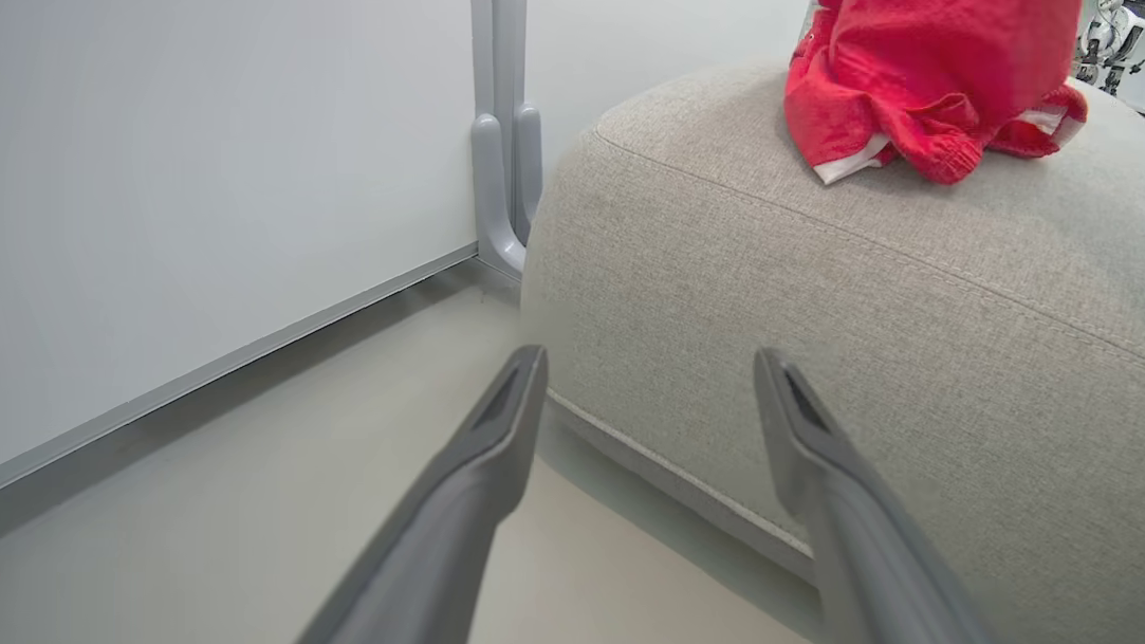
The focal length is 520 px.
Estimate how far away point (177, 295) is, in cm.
40.4
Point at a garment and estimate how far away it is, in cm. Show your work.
Location: (934, 54)
Edges: (789, 77), (1065, 77)
Size in pixels = 1065 - 789 = 276 px
Actual size ~ 15.2 cm
Depth = focal length * actual size / size in pixels = 520 * 15.2 / 276 = 28.6 cm
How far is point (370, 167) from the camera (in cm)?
49.9
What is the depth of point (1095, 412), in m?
0.24
